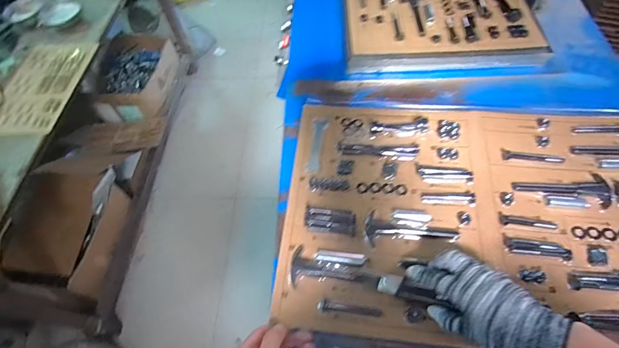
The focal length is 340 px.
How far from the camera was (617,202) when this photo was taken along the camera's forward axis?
525 millimetres

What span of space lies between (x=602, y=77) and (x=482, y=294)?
2.142 feet

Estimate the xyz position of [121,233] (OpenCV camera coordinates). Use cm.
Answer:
(-85.3, 27.1, 155.0)

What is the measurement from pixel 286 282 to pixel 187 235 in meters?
1.297

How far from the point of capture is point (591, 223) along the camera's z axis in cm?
51.4

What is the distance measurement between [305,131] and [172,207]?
4.371 feet

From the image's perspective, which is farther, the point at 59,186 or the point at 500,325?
the point at 59,186

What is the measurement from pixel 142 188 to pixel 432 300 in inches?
65.16

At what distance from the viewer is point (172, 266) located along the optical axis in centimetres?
157.2

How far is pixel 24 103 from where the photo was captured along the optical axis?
113.7 centimetres

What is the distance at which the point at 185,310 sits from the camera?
1.480m

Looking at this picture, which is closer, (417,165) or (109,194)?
(417,165)

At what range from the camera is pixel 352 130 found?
630 millimetres

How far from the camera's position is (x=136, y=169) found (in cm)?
180.4

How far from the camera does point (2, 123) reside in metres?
1.093

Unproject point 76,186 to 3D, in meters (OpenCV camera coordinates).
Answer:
(-0.984, 0.054, 1.446)

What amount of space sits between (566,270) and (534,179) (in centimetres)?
14.9

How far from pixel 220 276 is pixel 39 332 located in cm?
65.3

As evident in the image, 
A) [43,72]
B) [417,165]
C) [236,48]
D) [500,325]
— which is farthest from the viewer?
[236,48]

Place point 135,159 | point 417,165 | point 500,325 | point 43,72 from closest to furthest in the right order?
point 500,325
point 417,165
point 43,72
point 135,159

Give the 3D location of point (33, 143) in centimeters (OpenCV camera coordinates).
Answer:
(-82.9, -9.1, 102.6)

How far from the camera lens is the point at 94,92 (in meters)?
1.982
